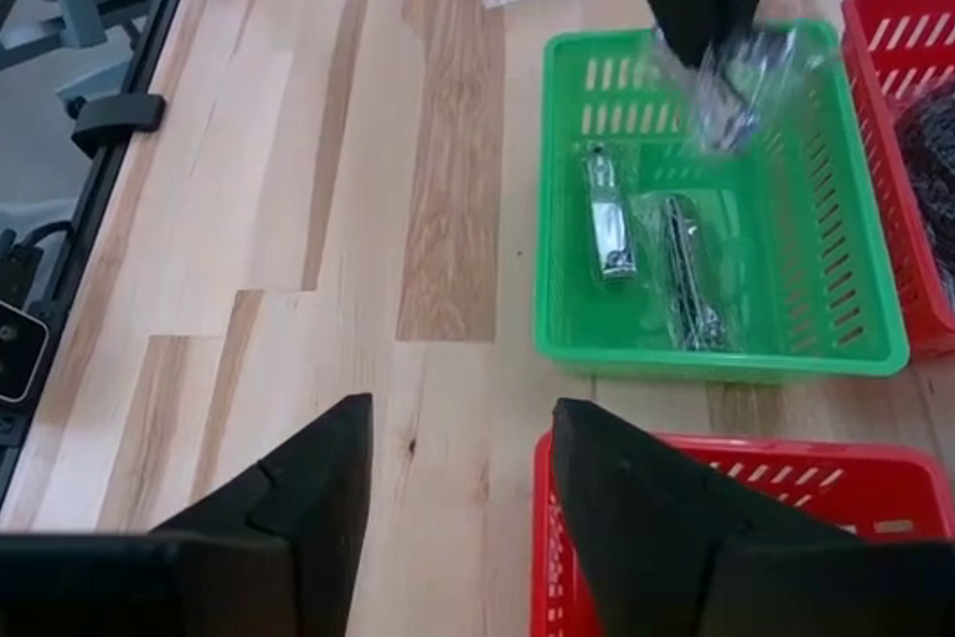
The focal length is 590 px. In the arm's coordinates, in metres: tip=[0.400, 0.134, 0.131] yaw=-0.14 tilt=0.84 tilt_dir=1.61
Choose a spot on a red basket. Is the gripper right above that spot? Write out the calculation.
Red basket: pixel (871, 486)
Going straight down, the gripper lands at: (500, 519)
Error right in the image ≈ 0.116 m
Error up in the image ≈ 0.001 m
Image right, in the arm's axes = (cos(yaw), sin(yaw)) = (cos(-0.14), sin(-0.14)) = (0.990, -0.140)
Image up, in the arm's axes = (-sin(yaw), cos(yaw)) = (0.140, 0.990)
Move = error right × image right + error up × image up = 0.116 × (0.990, -0.140) + 0.001 × (0.140, 0.990) = (0.115, -0.015) m
Target = tip + move = (0.400, 0.134) + (0.115, -0.015) = (0.515, 0.119) m
Length of the move = √(0.115² + (-0.015)²) = 0.116 m
Lined up (within 0.02 m)? 0.116 ≥ 0.02, so no
